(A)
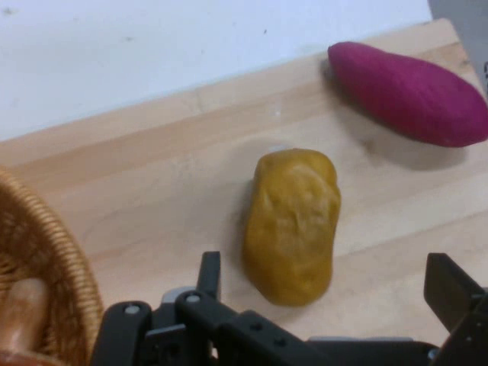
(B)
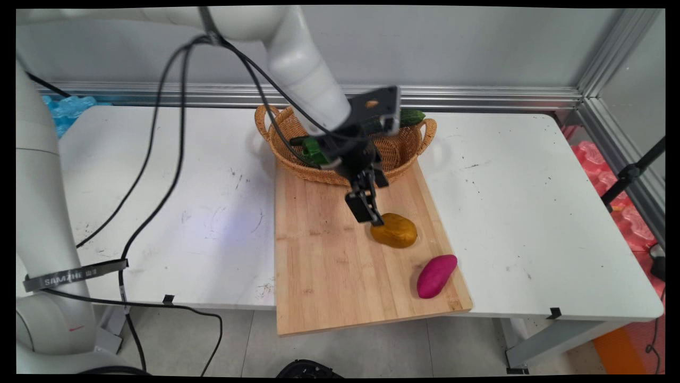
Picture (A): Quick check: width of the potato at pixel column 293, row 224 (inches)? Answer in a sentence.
To grasp the potato at pixel column 293, row 224, the gripper must open about 2.0 inches.
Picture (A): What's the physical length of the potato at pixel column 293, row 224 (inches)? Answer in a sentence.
The longest measurement of the potato at pixel column 293, row 224 is around 3.8 inches.
